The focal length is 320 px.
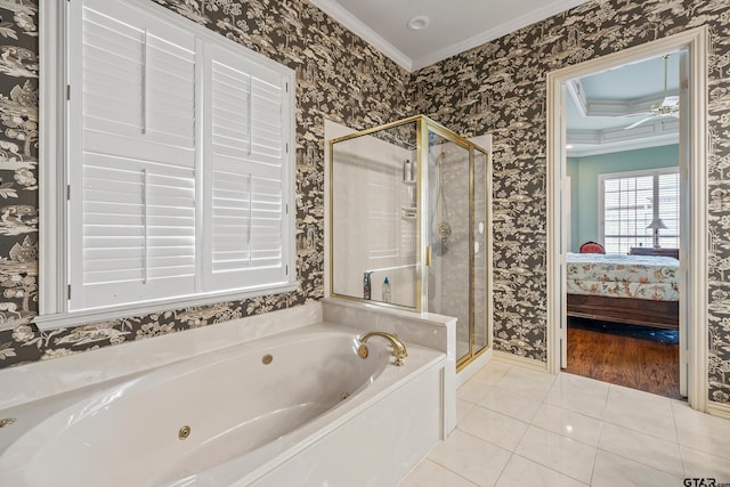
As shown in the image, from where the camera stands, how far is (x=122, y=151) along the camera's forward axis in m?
1.49

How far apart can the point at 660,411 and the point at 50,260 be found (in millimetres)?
3348

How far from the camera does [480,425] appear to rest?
1.85 meters

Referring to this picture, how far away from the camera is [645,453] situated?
1596 millimetres

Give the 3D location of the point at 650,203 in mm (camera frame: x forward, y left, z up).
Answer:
(5852, -5270, 736)

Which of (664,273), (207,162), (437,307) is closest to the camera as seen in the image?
(207,162)

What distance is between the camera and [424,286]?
206 centimetres

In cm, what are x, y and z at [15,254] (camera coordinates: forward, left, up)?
(127, 140, -5)

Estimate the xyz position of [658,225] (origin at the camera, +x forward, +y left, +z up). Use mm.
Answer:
(5691, -5269, 327)

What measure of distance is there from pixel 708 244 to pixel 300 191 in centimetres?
259

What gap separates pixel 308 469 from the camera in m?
1.04

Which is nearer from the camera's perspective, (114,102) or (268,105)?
(114,102)

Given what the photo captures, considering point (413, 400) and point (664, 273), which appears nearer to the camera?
point (413, 400)

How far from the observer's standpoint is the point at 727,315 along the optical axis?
189cm

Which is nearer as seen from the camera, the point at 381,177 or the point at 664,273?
the point at 381,177

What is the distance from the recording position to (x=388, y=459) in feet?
4.56

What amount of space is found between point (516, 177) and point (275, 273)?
2071 millimetres

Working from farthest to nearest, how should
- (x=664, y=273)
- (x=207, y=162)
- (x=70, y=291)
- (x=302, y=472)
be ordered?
1. (x=664, y=273)
2. (x=207, y=162)
3. (x=70, y=291)
4. (x=302, y=472)

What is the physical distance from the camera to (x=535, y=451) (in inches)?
63.9

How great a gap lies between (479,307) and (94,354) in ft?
8.44

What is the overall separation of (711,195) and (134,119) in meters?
3.23

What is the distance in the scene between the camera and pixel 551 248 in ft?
8.13

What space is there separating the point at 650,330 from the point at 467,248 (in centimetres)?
264
